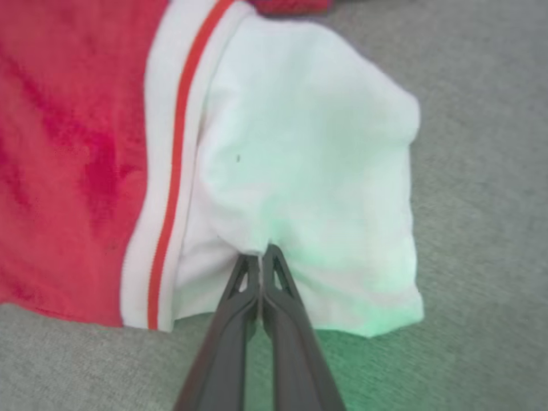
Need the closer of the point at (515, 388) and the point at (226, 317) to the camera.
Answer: The point at (226, 317), it seems.
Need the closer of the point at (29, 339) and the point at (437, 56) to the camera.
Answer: The point at (29, 339), it seems.
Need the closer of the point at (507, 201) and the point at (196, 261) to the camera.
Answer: The point at (196, 261), it seems.
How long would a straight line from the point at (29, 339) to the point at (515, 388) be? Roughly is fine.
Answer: Roughly 189 millimetres in a straight line.
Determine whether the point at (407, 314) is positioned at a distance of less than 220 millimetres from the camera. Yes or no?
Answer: yes
